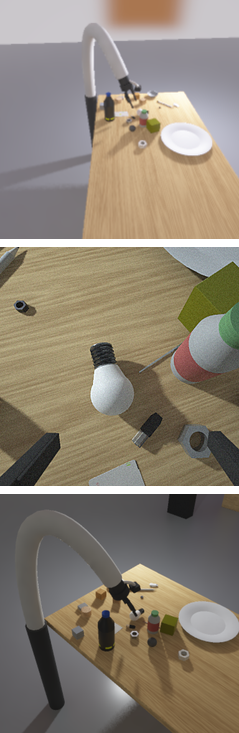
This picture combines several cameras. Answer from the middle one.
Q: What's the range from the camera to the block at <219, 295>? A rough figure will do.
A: 0.15 metres.
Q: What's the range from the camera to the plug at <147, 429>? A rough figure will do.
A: 0.16 metres.
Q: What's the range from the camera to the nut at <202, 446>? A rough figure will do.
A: 0.17 metres.
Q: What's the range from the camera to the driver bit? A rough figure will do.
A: 0.19 metres.
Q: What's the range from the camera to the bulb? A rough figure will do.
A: 0.14 metres.
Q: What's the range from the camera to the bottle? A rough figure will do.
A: 0.11 metres.
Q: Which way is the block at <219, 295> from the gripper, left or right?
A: Right.
